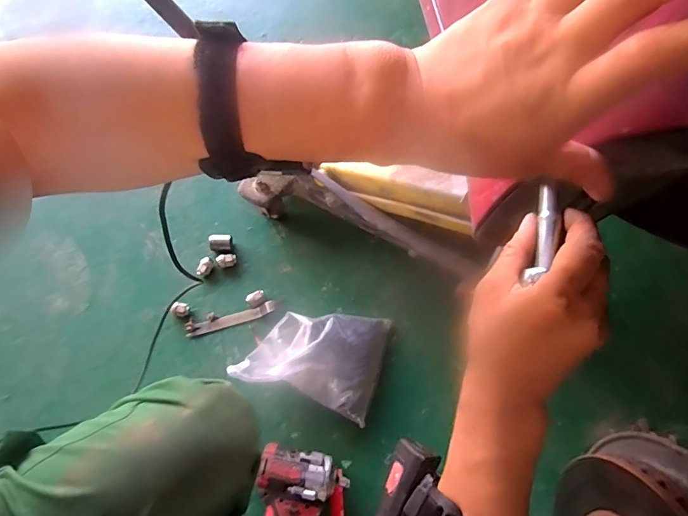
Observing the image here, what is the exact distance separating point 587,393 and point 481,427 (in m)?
0.616

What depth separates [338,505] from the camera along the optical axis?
0.672 m

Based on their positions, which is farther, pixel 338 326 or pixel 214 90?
pixel 338 326

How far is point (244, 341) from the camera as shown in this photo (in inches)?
30.49

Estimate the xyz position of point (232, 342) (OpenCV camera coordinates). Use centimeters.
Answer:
(-19.6, 14.9, 77.2)

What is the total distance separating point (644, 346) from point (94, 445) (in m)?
0.892

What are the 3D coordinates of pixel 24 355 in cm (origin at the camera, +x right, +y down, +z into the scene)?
(-54.2, 16.5, 74.4)

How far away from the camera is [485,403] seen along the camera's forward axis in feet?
0.947

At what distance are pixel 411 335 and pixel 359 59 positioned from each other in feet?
1.996

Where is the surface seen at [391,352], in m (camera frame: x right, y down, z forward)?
(0.084, 0.166, 0.770)

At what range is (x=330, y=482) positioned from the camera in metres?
0.637

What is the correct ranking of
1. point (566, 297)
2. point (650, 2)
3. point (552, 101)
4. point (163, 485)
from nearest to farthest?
point (650, 2)
point (552, 101)
point (566, 297)
point (163, 485)

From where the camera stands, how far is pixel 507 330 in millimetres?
284

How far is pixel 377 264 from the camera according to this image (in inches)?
32.40

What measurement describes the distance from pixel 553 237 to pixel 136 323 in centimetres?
71.2

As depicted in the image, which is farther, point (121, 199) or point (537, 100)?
point (121, 199)

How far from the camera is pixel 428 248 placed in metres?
0.713

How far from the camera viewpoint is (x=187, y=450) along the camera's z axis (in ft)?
1.279

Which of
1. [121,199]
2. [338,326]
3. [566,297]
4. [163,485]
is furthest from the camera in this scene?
[121,199]

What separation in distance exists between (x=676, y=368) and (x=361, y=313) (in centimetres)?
58.0

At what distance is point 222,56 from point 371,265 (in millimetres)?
624

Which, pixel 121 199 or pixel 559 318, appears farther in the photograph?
pixel 121 199

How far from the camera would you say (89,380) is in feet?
2.430
